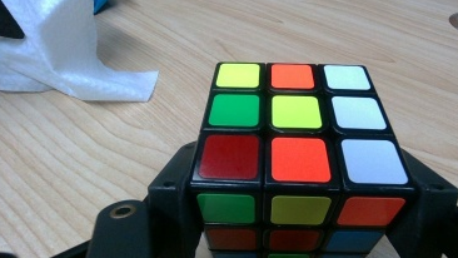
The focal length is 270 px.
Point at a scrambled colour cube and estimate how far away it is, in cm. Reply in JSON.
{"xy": [290, 123], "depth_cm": 7.0}
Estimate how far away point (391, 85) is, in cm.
18.3
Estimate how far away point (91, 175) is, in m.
0.134
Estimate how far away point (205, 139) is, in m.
0.067
